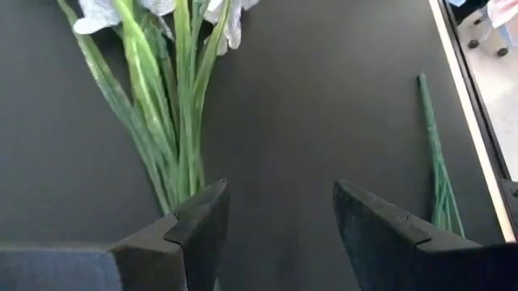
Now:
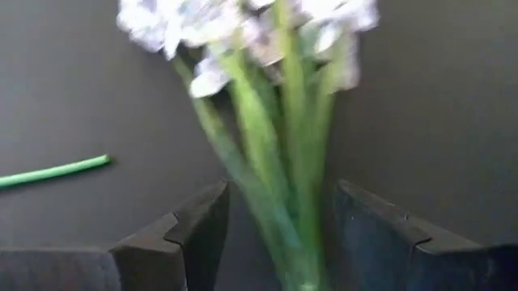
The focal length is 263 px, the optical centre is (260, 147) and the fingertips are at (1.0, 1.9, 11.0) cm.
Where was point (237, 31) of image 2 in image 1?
out of view
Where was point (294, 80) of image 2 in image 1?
[183, 35]
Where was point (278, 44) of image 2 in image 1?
out of view
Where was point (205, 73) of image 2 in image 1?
[89, 8]
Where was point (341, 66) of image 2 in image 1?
[227, 28]
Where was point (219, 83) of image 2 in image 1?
[105, 23]
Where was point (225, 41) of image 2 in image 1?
out of view
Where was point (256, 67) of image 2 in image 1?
[147, 15]
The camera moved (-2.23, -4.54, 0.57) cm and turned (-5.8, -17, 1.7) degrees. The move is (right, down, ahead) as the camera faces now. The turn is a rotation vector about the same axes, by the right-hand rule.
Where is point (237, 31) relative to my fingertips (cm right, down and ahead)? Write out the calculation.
Match in image 1: out of view, so can't triangulate
Depth by eye ~ 12.3 cm
Right of the camera = (x - centre x) * depth / focal length = (237 - 260) * 12.3 / 263 = -1.1 cm
Down from the camera = (y - centre y) * depth / focal length = (31 - 147) * 12.3 / 263 = -5.4 cm
Offset = (right, down, depth) - fingertips = (-1.1, -5.4, 12.3) - (1.0, 1.9, 11.0) = (-2.1, -7.3, 1.3) cm
Between the fingers? no
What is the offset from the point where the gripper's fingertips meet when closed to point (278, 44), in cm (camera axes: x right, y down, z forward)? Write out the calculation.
Match in image 1: out of view, so can't triangulate
Depth by eye ~ 12.6 cm
Right of the camera = (x - centre x) * depth / focal length = (278 - 260) * 12.6 / 263 = 0.9 cm
Down from the camera = (y - centre y) * depth / focal length = (44 - 147) * 12.6 / 263 = -4.9 cm
Offset = (right, down, depth) - fingertips = (0.9, -4.9, 12.6) - (1.0, 1.9, 11.0) = (-0.1, -6.8, 1.6) cm
Between the fingers? no
